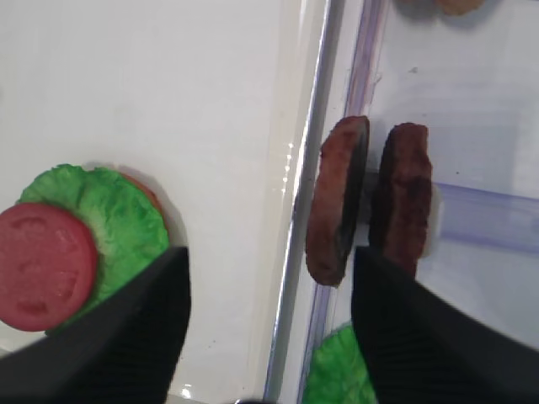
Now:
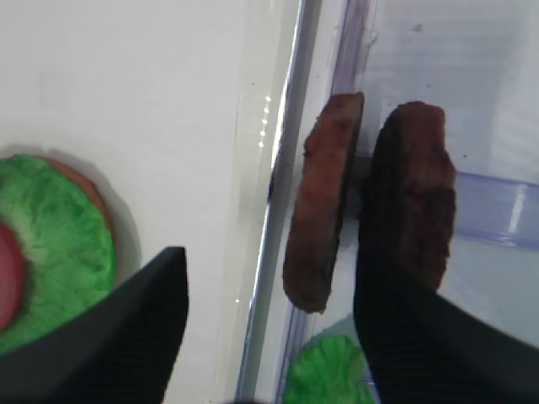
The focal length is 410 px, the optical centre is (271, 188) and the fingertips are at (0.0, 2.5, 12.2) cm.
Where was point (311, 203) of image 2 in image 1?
[325, 189]
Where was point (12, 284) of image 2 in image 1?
[87, 271]
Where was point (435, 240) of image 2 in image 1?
[417, 214]
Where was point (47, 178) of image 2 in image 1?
[120, 186]
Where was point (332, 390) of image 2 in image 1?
[349, 373]
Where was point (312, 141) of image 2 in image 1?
[326, 146]
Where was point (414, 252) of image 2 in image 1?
[401, 224]
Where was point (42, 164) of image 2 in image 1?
[116, 175]
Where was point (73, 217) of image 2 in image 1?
[139, 218]
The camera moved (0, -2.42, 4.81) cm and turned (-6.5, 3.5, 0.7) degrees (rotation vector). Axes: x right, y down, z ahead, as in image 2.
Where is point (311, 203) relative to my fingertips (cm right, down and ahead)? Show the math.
Same point in image 1: (325, 189)
Lens distortion: small
Corrected for the turn = (325, 189) rotated by (6.5, -3.5, -0.7) degrees = (300, 142)
Shift in y = 142 - 203 = -61 px
Pixels from centre = 142 - 188 = -46 px
Depth = (focal length · move down - pixels from centre · move ahead) / shift = (410 · (-2.42) - (-46) · 4.81) / (-61) = (-992.2 - (-221.26)) / (-61) = -770.94 / (-61) = 12.6 cm
Right of the camera = (x - centre x) · depth / focal length = (311 - 271) · 12.6 / 410 = 1.2 cm
Down from the camera = (y - centre y) · depth / focal length = (203 - 188) · 12.6 / 410 = 0.5 cm
From the fingertips = (right, down, depth) - fingertips = (1.2, 0.5, 12.6) - (0.0, 2.5, 12.2) = (1.2, -2.0, 0.4) cm
Between the fingers? maybe
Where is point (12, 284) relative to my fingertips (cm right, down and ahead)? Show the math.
Same point in image 1: (87, 271)
Lens distortion: small
Corrected for the turn = (87, 271) rotated by (6.5, -3.5, -0.7) degrees = (60, 228)
Shift in y = 228 - 284 = -56 px
Pixels from centre = 228 - 188 = 40 px
Depth = (focal length · move down - pixels from centre · move ahead) / shift = (410 · (-2.42) - 40 · 4.81) / (-56) = (-992.2 - 192.4) / (-56) = -1184.6 / (-56) = 21.2 cm
Right of the camera ≈ -13.3 cm
Down from the camera ≈ 4.8 cm
From the fingertips = (right, down, depth) - fingertips = (-13.3, 4.8, 21.2) - (0.0, 2.5, 12.2) = (-13.3, 2.3, 9.0) cm
Between the fingers? no
